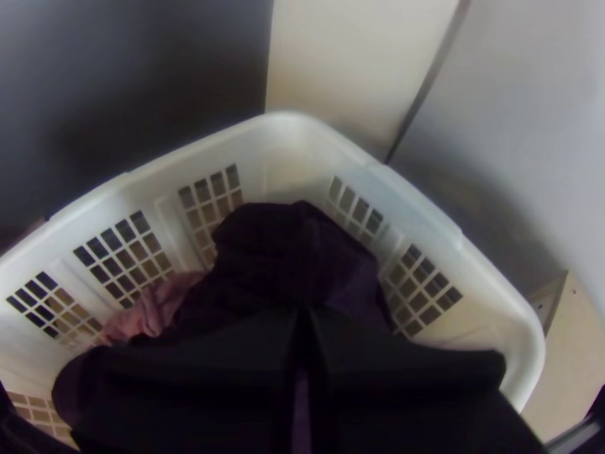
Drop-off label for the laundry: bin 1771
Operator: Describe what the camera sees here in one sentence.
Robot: Dark purple and pink fabric sits in a white plastic basket with slotted sides, with the dark gripper in the foreground.
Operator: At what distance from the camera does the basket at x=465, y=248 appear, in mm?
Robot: Maybe 257 mm.
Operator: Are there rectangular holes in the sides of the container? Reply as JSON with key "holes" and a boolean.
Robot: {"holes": true}
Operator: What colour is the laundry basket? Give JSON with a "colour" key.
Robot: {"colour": "white"}
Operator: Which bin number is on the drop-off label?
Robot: bin 1771
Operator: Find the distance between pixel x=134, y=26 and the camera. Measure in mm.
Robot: Close to 539 mm.
